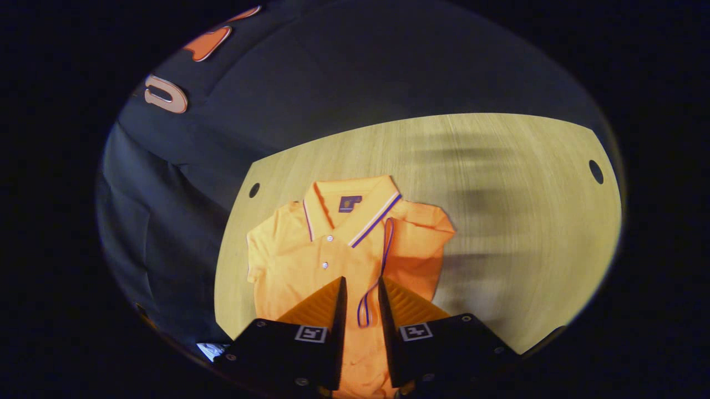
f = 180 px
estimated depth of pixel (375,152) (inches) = 12
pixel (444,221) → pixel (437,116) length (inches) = 9
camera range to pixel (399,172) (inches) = 10
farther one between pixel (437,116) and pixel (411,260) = pixel (437,116)
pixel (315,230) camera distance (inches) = 11
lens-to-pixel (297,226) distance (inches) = 12
